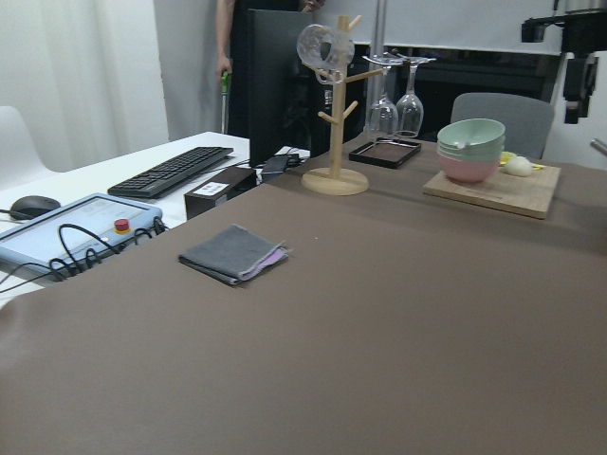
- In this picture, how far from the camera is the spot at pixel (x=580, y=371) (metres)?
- I'd say 0.475 metres.
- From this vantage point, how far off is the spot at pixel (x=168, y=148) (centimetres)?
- It's roughly 154.8 centimetres from the lens.
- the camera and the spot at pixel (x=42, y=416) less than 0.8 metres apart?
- yes
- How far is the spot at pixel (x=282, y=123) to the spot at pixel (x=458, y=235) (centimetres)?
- 54.1 centimetres or so.
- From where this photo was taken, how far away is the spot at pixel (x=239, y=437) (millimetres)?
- Close to 392 millimetres.
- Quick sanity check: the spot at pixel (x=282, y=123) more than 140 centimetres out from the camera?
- no
